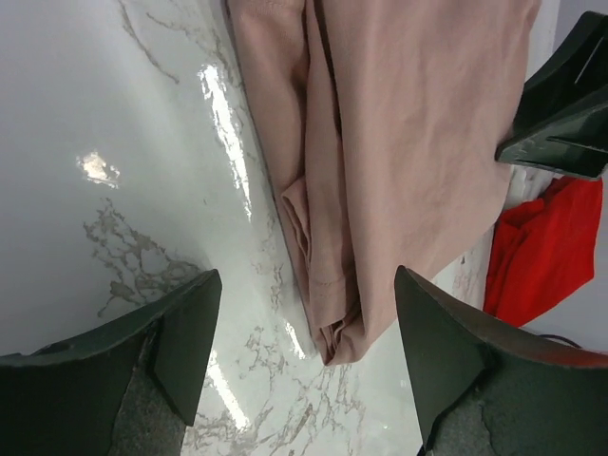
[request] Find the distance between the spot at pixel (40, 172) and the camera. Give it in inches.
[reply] 4.0
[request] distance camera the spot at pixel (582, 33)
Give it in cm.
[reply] 28.4
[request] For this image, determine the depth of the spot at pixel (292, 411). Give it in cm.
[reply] 22.5
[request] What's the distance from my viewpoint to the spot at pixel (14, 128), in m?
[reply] 0.094
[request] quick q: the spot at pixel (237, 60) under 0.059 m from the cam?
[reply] no
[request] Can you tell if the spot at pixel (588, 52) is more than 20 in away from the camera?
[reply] no
